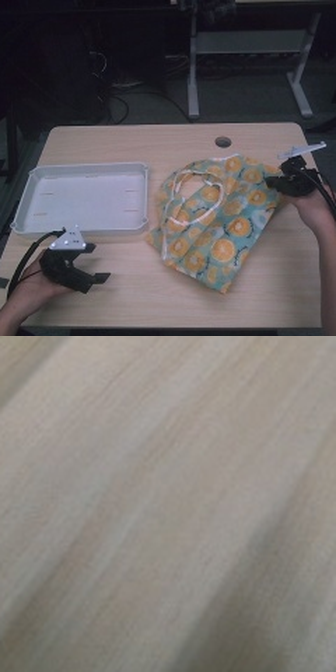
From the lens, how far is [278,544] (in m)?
0.14

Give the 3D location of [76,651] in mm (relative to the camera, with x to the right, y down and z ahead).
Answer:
(-21, 33, 118)

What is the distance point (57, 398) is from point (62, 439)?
0.043 feet

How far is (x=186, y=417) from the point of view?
0.478 ft

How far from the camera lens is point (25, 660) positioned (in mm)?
116

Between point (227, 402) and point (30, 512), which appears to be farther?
point (227, 402)

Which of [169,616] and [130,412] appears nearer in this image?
[169,616]

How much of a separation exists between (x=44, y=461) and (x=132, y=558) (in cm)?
3.4

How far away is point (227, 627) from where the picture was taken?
0.410 ft

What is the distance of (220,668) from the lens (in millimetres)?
121

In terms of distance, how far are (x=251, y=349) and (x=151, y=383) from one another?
33 mm

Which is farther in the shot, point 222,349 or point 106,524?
point 222,349

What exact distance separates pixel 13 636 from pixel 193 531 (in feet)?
0.16

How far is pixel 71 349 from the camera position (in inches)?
5.89

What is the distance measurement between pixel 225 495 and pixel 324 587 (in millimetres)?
33

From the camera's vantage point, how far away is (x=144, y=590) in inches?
4.94

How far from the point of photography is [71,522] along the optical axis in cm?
12.9

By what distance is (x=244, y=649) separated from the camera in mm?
123

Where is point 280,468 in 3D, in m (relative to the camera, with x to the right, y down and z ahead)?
(0.030, -0.010, 0.143)

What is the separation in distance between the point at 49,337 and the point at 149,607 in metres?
0.08

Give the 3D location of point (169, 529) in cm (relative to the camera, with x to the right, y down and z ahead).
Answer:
(0.0, 0.6, 13.2)
